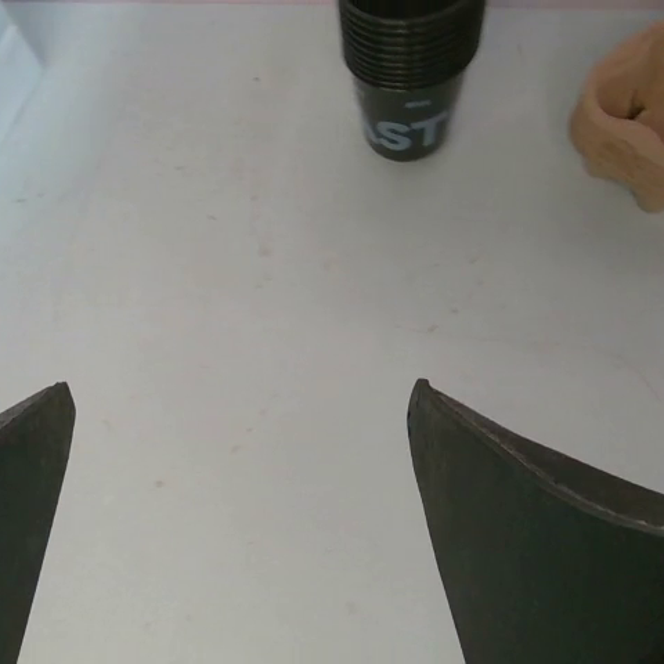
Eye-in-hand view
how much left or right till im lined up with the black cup right by 99 mm
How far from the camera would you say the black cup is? 348 mm
